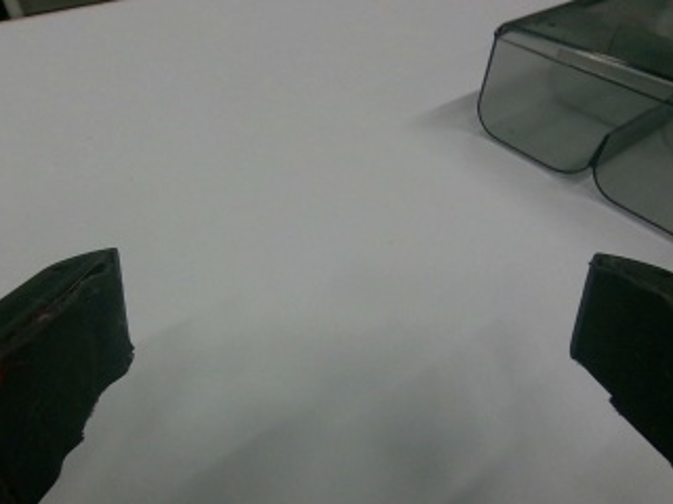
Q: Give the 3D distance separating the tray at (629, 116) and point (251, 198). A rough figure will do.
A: 6 inches or so.
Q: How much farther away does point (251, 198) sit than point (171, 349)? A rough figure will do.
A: Estimated 2 inches.
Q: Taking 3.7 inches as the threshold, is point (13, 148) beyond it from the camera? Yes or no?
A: Yes
